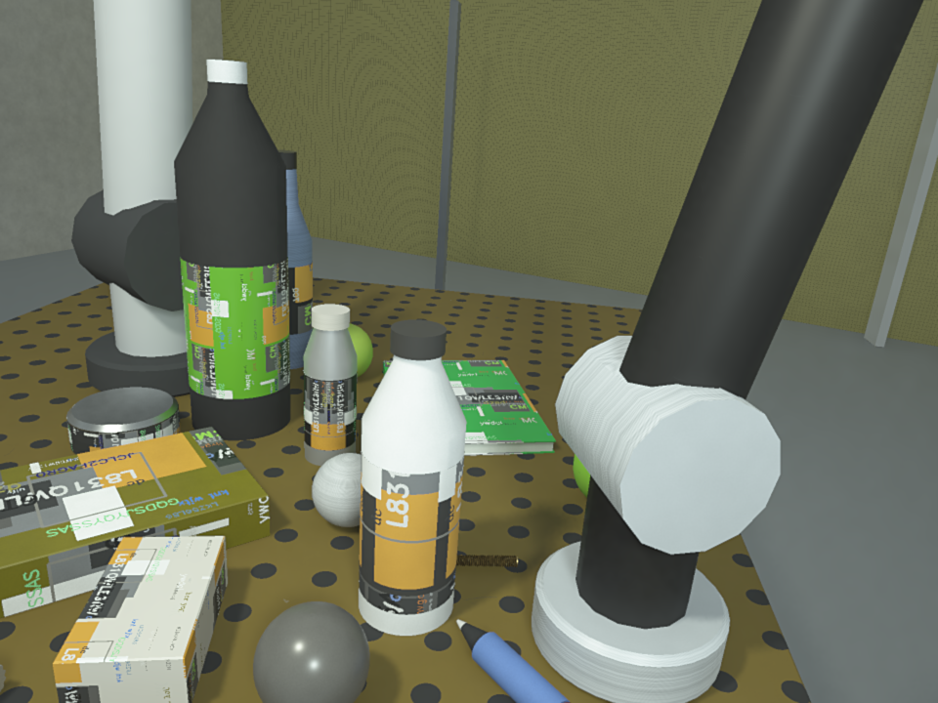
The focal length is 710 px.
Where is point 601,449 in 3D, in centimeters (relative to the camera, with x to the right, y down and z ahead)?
(6.5, 4.9, 35.3)

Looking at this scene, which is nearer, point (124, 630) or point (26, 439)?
point (124, 630)

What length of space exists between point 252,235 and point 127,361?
219 mm

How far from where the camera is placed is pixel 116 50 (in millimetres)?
617

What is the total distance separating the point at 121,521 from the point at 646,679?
1.064ft

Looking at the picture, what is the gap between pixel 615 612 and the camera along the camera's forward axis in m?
0.387

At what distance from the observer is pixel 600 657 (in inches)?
14.60

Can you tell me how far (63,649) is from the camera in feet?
1.125

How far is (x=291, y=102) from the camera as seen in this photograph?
4453 millimetres

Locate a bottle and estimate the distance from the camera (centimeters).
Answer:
(234,263), 57.4 centimeters

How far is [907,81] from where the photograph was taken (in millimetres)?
3059

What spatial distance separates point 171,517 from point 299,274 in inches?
14.19

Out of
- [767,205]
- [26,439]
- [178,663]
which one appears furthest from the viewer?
[26,439]

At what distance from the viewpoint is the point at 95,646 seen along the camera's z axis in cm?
34.6

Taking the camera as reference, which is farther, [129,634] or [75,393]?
[75,393]

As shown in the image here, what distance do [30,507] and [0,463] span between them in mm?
144

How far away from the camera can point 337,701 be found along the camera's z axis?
335 mm

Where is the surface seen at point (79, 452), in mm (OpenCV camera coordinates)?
(-312, 81, 572)
